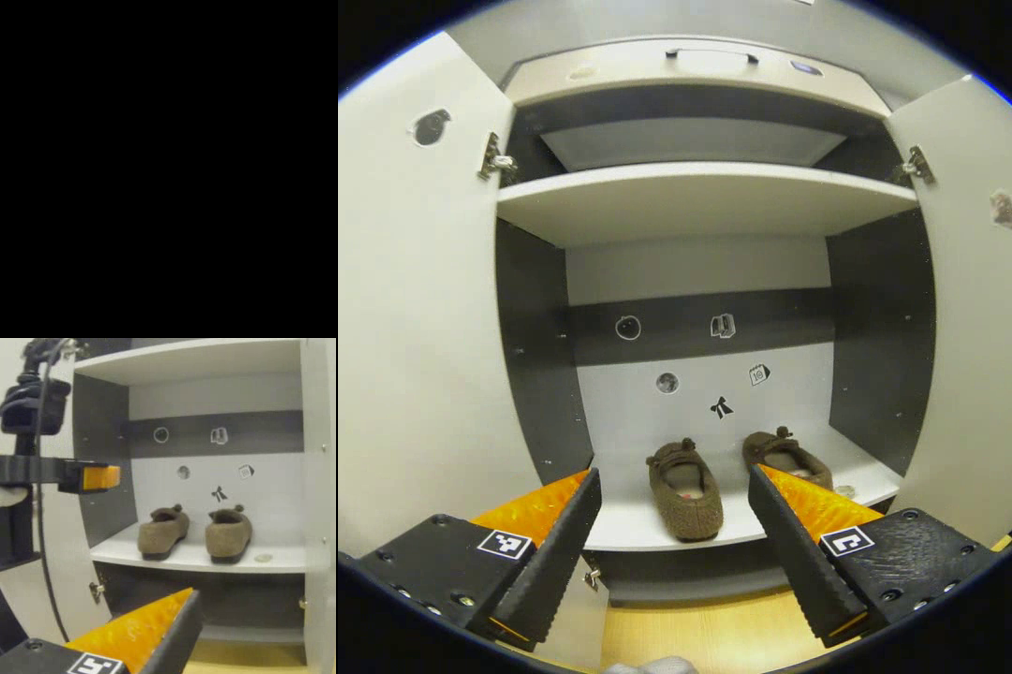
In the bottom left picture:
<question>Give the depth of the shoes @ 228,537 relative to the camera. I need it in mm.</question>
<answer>About 540 millimeters.</answer>
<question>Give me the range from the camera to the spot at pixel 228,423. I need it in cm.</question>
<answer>About 75.8 centimeters.</answer>
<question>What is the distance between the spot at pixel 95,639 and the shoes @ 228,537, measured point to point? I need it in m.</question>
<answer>About 0.455 meters.</answer>
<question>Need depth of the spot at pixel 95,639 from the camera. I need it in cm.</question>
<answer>About 10.9 centimeters.</answer>
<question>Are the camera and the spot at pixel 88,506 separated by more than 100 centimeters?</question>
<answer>No.</answer>
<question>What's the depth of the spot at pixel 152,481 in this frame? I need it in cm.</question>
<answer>About 88.0 centimeters.</answer>
